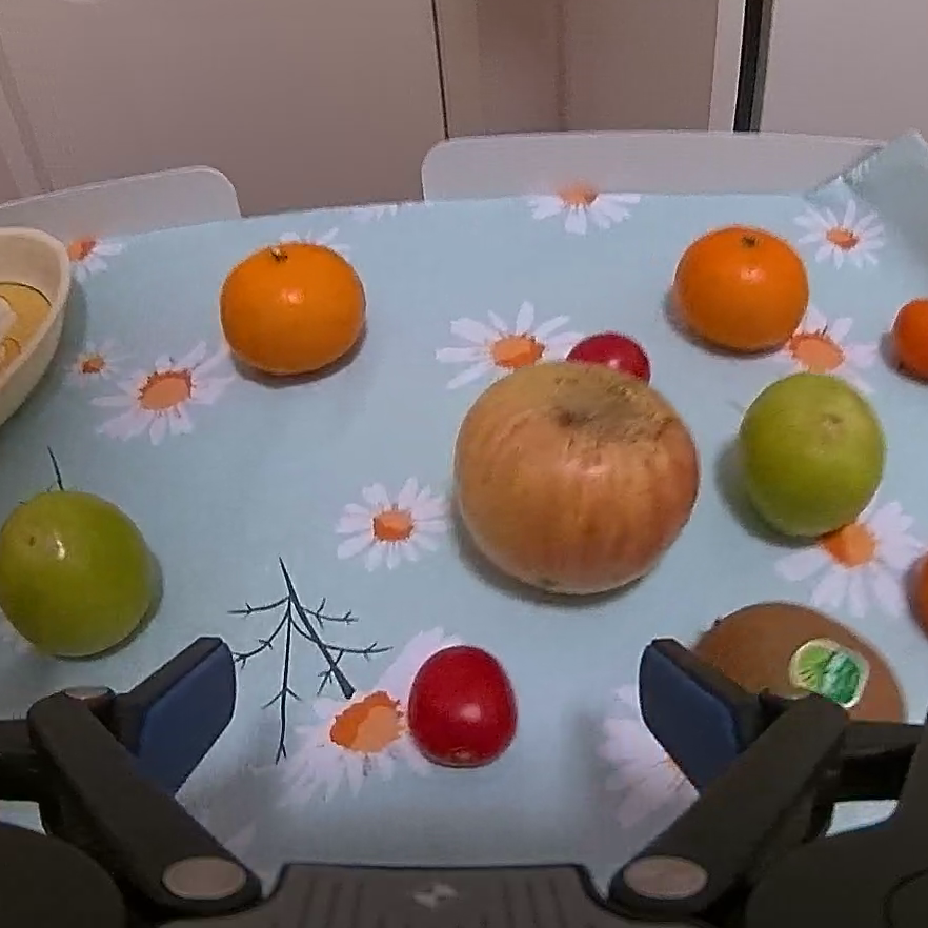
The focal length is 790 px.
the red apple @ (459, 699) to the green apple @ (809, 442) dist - 13 cm.
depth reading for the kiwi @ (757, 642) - 19 cm.
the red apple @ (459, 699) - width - 3 cm.
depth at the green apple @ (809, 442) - 22 cm.
